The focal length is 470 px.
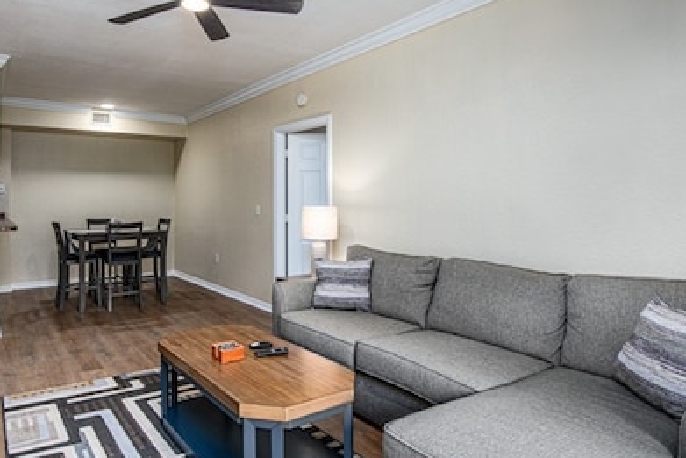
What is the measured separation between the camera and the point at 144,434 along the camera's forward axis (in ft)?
8.14

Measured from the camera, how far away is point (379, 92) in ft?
12.6

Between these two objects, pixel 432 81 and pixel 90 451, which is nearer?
pixel 90 451

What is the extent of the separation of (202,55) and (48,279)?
4524mm

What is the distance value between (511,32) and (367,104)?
49.1 inches

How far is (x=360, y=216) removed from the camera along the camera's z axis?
4.09 metres

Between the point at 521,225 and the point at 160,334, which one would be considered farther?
the point at 160,334

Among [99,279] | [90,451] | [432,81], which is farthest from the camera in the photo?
[99,279]

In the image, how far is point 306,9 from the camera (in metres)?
3.21

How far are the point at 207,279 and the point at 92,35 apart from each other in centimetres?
389

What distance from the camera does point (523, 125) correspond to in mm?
3034

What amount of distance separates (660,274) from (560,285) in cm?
42

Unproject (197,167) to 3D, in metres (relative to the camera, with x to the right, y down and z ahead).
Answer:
(-2.20, -0.93, 6.67)

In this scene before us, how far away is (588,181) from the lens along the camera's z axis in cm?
279

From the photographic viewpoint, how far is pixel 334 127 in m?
4.27

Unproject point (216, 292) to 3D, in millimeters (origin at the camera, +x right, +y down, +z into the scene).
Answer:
(-1749, 845, 6215)

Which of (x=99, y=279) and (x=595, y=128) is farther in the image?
(x=99, y=279)

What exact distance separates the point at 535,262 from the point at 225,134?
4.17 m

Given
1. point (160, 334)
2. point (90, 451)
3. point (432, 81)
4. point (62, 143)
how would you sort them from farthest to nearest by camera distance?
1. point (62, 143)
2. point (160, 334)
3. point (432, 81)
4. point (90, 451)

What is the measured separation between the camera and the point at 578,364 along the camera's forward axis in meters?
2.50

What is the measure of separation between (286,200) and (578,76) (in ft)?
10.1

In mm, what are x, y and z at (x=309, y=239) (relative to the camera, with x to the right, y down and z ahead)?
(-315, 77, 4000)

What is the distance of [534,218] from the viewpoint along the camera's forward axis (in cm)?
303
